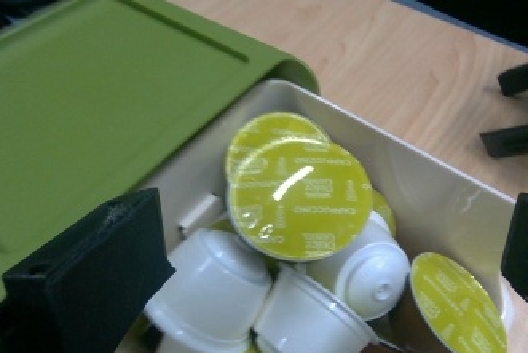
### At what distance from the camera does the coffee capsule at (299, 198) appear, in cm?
12.7 centimetres.

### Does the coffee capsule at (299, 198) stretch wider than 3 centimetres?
Yes.

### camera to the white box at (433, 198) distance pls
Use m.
0.157 metres.

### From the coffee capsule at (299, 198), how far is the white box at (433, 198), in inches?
2.7 inches.

